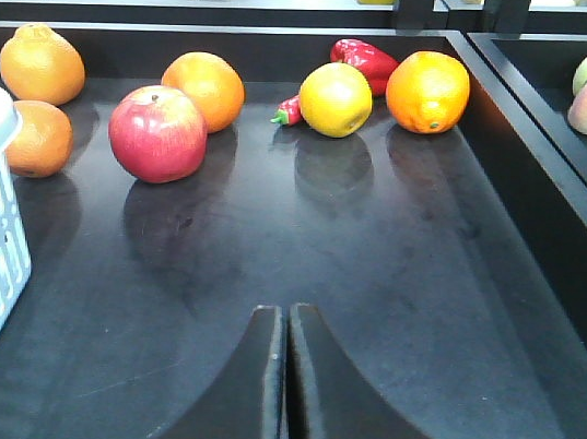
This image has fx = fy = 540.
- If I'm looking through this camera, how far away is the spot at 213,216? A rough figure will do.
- approx. 51 cm
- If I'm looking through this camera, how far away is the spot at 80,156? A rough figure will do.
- approx. 58 cm
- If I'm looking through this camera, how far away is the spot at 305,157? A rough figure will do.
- approx. 61 cm
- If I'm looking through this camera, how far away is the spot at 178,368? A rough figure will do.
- approx. 37 cm
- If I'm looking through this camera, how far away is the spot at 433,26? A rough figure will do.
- approx. 83 cm
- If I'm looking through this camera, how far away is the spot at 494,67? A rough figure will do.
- approx. 65 cm
